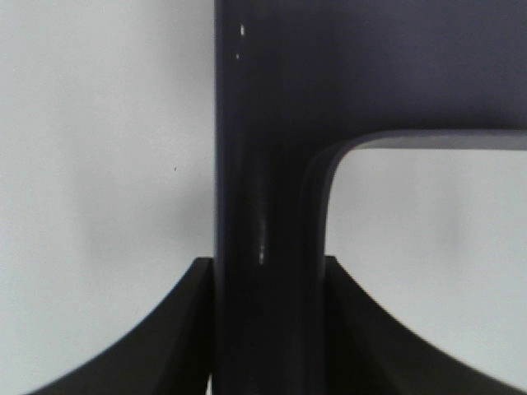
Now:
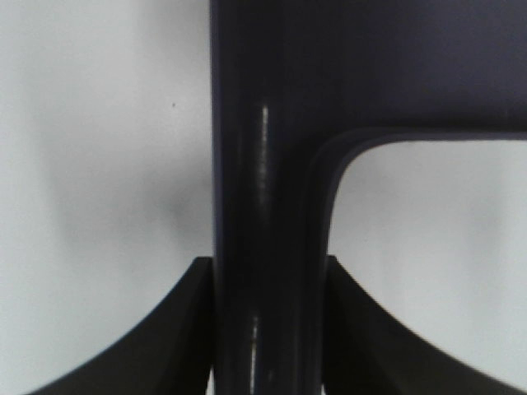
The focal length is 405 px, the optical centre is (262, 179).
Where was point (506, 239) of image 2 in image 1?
[470, 276]
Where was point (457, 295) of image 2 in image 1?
[430, 328]
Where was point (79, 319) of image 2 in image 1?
[87, 355]
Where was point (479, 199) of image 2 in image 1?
[443, 241]
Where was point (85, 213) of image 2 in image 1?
[97, 257]
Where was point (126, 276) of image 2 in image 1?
[131, 314]
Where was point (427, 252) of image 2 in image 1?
[401, 288]
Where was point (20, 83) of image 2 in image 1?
[47, 146]
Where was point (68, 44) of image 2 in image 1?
[89, 113]
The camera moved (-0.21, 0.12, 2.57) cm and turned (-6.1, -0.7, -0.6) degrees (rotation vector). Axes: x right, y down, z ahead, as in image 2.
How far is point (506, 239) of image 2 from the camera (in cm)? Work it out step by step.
Match in image 1: (470, 276)
Lens distortion: small
Without the rotation = (470, 276) rotated by (6.1, 0.7, 0.6) degrees = (471, 234)
Shift in x = 471 - 506 = -35 px
Pixels from centre = 471 - 262 = 209 px
Depth = (focal length · move right - pixels from centre · move ahead) / shift = (405 · (-0.21) - 209 · 2.57) / (-35) = (-85.05 - 537.13) / (-35) = -622.18 / (-35) = 17.8 cm
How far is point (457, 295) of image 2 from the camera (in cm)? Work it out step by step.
Match in image 1: (430, 328)
Lens distortion: small
Without the rotation = (430, 328) rotated by (6.1, 0.7, 0.6) degrees = (429, 283)
Shift in x = 429 - 457 = -28 px
Pixels from centre = 429 - 262 = 167 px
Depth = (focal length · move right - pixels from centre · move ahead) / shift = (405 · (-0.21) - 167 · 2.57) / (-28) = (-85.05 - 429.19) / (-28) = -514.24 / (-28) = 18.4 cm
